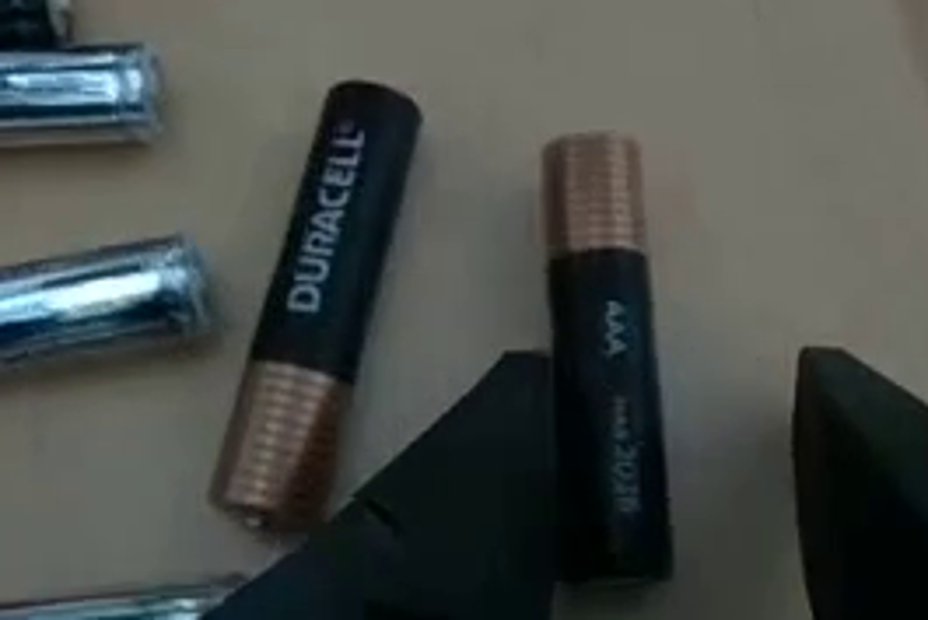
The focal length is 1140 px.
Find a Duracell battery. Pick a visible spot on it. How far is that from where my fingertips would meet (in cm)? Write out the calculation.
Where the fingertips would meet: at (652, 400), depth ≈ 10.9 cm
Duracell battery: at (295, 397), depth ≈ 10.2 cm
Forward = object depth - fingertip depth = 10.2 - 10.9 = -0.7 cm
Right of the fingertips ≈ -3.3 cm
Down from the fingertips ≈ -0.1 cm
Total distance = √(forward² + right² + down²) = √((-0.7)² + (-3.3)² + (-0.1)²) = 3.4 cm
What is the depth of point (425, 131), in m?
0.122
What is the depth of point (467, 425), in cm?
8.7
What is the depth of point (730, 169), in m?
0.124
